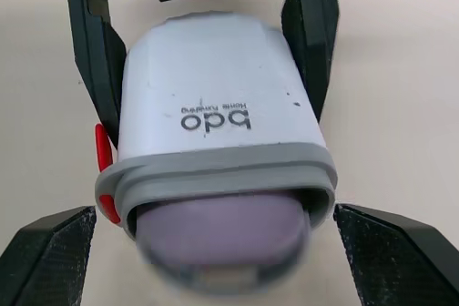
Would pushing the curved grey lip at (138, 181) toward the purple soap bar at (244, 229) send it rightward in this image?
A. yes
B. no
A
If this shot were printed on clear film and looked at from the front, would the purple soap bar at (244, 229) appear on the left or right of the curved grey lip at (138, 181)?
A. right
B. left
A
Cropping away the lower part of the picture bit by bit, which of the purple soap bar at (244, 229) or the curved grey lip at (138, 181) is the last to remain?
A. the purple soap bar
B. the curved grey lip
B
